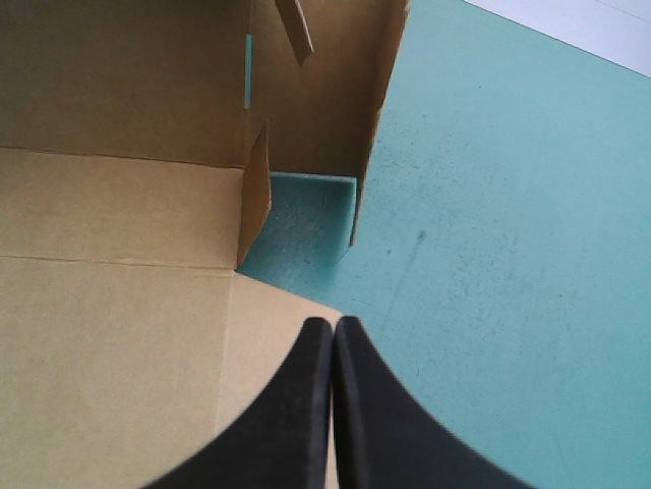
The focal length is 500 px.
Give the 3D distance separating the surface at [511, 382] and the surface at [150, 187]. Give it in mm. The Euclidean distance from the surface at [511, 382] to the surface at [150, 187] measures 336 millimeters.
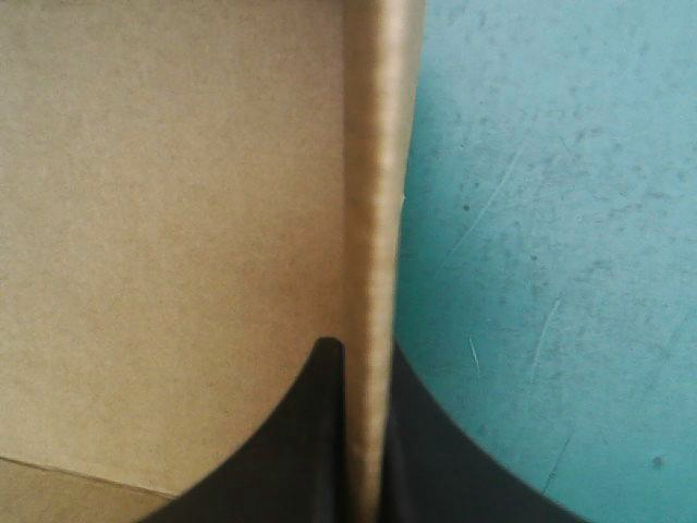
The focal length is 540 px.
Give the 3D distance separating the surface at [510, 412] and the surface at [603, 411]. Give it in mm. The Euclidean distance from the surface at [510, 412] to the surface at [603, 411] measures 33 millimeters.
